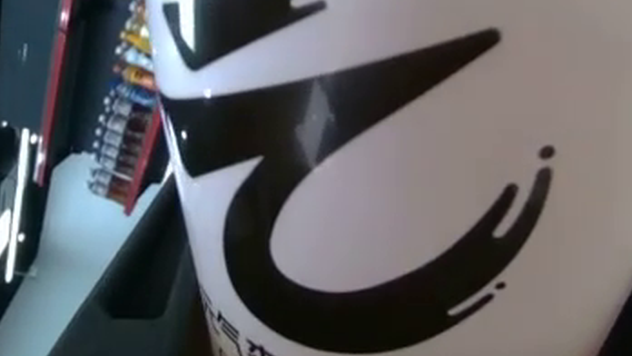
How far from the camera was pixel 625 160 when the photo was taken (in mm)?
59

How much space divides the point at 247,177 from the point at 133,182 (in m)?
2.285

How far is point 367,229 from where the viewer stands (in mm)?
62

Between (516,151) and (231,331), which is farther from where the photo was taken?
(231,331)

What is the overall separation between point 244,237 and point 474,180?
0.026 metres

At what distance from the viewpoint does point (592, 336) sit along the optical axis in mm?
75

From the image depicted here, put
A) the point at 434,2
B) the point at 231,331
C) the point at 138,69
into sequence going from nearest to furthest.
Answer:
the point at 434,2
the point at 231,331
the point at 138,69

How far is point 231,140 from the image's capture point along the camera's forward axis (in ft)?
0.205

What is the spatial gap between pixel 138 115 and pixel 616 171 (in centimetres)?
218.6

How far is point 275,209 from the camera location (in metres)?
0.064

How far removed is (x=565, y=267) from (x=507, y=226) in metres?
0.010

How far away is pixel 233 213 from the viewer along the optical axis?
6.7 centimetres

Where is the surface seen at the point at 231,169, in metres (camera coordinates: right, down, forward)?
(-0.009, -0.001, 0.064)

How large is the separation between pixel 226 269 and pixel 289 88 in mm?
26

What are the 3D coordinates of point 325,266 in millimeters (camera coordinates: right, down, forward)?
(1, 10, 65)

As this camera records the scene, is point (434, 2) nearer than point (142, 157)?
Yes

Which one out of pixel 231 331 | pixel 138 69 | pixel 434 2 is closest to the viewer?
pixel 434 2

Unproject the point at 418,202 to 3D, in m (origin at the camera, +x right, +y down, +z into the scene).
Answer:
(0.010, 0.002, 0.060)

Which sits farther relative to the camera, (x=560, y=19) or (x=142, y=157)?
(x=142, y=157)

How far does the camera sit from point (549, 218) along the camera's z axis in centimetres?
6.1

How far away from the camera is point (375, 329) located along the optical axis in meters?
0.068

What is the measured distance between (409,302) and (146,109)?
2.163m

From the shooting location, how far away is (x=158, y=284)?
90mm
